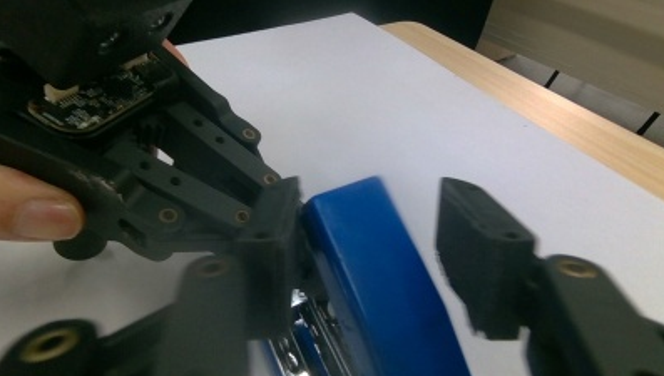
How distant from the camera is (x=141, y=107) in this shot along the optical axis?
12.3 cm

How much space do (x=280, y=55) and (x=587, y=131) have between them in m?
0.303

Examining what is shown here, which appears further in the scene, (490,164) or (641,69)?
(641,69)

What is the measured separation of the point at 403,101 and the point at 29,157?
0.880ft

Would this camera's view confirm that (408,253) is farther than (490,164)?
No

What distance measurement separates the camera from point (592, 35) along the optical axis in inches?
44.65

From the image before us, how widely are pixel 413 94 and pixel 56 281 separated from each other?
28.5 centimetres

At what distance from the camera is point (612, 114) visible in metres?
1.557

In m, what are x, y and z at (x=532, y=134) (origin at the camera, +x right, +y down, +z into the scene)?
(0.156, -0.042, 0.279)

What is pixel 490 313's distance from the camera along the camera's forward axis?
0.234ft

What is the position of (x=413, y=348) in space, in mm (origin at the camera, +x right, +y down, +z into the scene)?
(17, 34, 77)

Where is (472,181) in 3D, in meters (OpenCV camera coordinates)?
(0.094, -0.004, 0.241)

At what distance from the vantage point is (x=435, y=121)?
0.957 ft

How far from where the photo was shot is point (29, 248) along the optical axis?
200mm

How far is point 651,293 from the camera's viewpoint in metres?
0.181

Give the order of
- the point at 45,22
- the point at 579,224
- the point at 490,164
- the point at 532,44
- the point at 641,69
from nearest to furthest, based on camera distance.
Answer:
the point at 45,22 → the point at 579,224 → the point at 490,164 → the point at 641,69 → the point at 532,44

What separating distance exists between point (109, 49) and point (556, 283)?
5.10 inches

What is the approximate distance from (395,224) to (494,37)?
1590 mm

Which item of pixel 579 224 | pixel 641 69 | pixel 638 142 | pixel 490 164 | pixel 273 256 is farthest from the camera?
pixel 641 69

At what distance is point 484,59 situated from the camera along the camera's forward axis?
1.389 ft

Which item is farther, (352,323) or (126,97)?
(126,97)

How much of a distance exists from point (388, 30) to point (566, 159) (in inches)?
12.48

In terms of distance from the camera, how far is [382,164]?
253 mm
